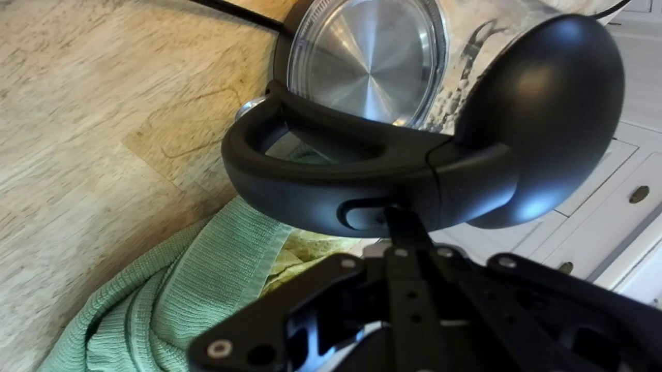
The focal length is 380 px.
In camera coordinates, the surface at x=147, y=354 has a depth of 30 centimetres.
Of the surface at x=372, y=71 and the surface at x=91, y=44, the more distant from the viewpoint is the surface at x=372, y=71.
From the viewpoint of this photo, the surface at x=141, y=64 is 27 centimetres away.
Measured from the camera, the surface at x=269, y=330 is 9 centimetres away.
